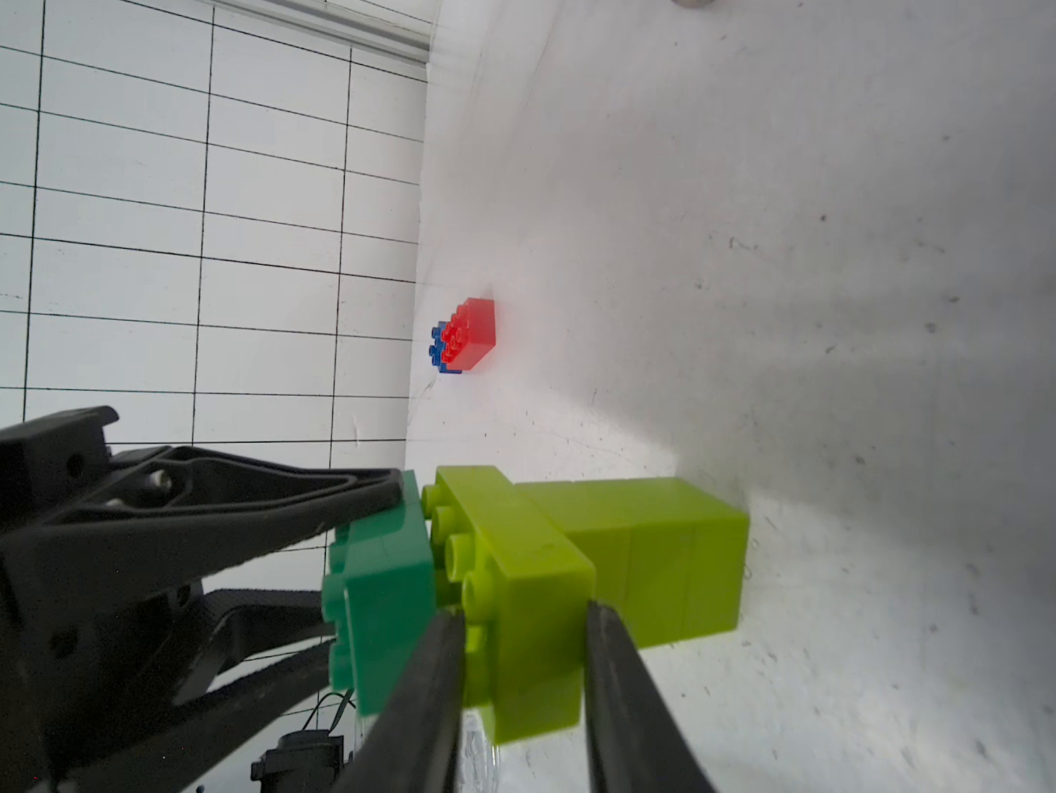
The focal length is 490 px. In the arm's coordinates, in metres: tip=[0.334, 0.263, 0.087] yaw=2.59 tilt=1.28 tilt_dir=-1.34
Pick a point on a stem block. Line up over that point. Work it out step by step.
Stem block: at (665, 556)
Where the gripper would land: (525, 636)
Error right in the image ~ -0.011 m (measured in the arm's xy plane; from this camera angle, the point appears right of the landing spot)
Error up in the image ~ 0.012 m
Image right, in the arm's axes = (cos(yaw), sin(yaw)) = (cos(2.59), sin(2.59)) = (-0.852, 0.524)
Image up, in the arm's axes = (-sin(yaw), cos(yaw)) = (-0.524, -0.852)
Move = error right * image right + error up * image up = -0.011 * (-0.852, 0.524) + 0.012 * (-0.524, -0.852) = (0.003, -0.016) m
Target = tip + move = (0.334, 0.263) + (0.003, -0.016) = (0.337, 0.247) m
Distance to move = sqrt(0.003**2 + (-0.016)**2) = 0.016 m
Already lined up (within 0.02 m)? 0.016 < 0.02, so yes
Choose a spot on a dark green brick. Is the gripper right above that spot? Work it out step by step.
Dark green brick: at (379, 587)
Where the gripper would land: (525, 636)
Error right in the image ~ -0.020 m
Error up in the image ~ 0.006 m
Image right, in the arm's axes = (cos(yaw), sin(yaw)) = (cos(2.59), sin(2.59)) = (-0.852, 0.524)
Image up, in the arm's axes = (-sin(yaw), cos(yaw)) = (-0.524, -0.852)
Move = error right * image right + error up * image up = -0.020 * (-0.852, 0.524) + 0.006 * (-0.524, -0.852) = (0.014, -0.016) m
Target = tip + move = (0.334, 0.263) + (0.014, -0.016) = (0.348, 0.247) m
Distance to move = sqrt(0.014**2 + (-0.016)**2) = 0.021 m
Lined up (within 0.02 m)? 0.021 >= 0.02, so no
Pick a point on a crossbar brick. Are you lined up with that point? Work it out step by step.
Crossbar brick: at (526, 600)
Where the gripper would land: (525, 636)
Error right in the image ~ 0.007 m
Error up in the image ~ 0.007 m
Image right, in the arm's axes = (cos(yaw), sin(yaw)) = (cos(2.59), sin(2.59)) = (-0.852, 0.524)
Image up, in the arm's axes = (-sin(yaw), cos(yaw)) = (-0.524, -0.852)
Move = error right * image right + error up * image up = 0.007 * (-0.852, 0.524) + 0.007 * (-0.524, -0.852) = (-0.010, -0.002) m
Target = tip + move = (0.334, 0.263) + (-0.010, -0.002) = (0.324, 0.261) m
Distance to move = sqrt((-0.010)**2 + (-0.002)**2) = 0.010 m
Lined up (within 0.02 m)? 0.010 < 0.02, so yes
